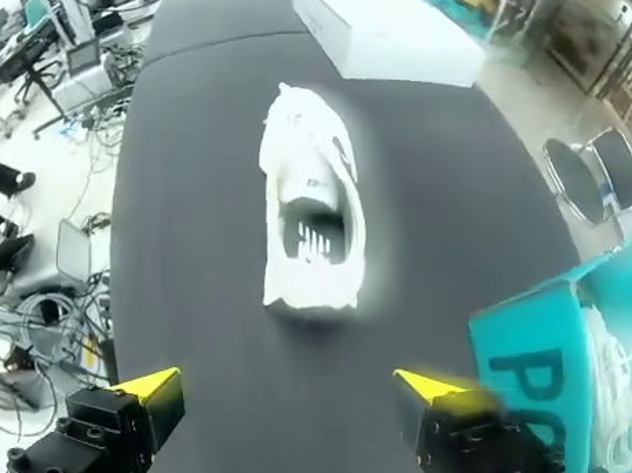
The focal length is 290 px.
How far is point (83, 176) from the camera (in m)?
1.254
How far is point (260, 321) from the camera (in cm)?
29.0
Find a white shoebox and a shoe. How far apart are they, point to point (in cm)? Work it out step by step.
White shoebox: at (377, 32), depth ≈ 31.8 cm
Shoe: at (304, 272), depth ≈ 22.0 cm
Difference in the image plane ≈ 38.6 cm
Depth difference = 31.8 - 22.0 = 9.8 cm
Straight-line distance = √(difference in the image plane² + depth difference²) = √(38.6² + 9.8²) = 39.8 cm
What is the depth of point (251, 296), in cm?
29.8
